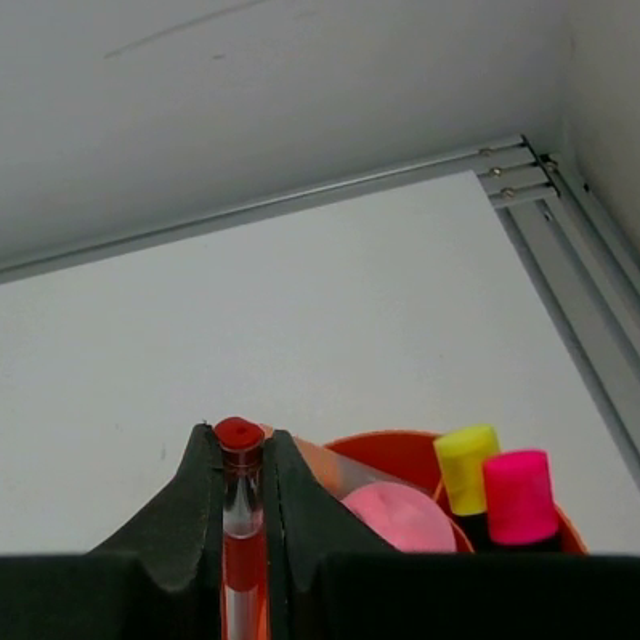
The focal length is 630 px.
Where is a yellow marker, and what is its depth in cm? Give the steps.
Location: (469, 462)
Edges: (462, 428), (483, 512)
Apparent size = √((483 − 462)² + (512 − 428)²) = 87 px
Actual size ≈ 3.4 cm
Depth = focal length × actual size ÷ apparent size = 630 × 3.4 ÷ 87 = 24.6 cm
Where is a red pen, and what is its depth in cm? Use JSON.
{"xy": [243, 517], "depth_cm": 13.7}
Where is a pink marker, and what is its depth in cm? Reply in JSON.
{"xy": [517, 493], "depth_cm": 24.1}
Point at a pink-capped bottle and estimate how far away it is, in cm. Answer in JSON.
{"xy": [400, 518], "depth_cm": 19.8}
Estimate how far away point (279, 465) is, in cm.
12.0
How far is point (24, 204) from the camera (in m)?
0.59
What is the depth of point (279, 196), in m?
0.58
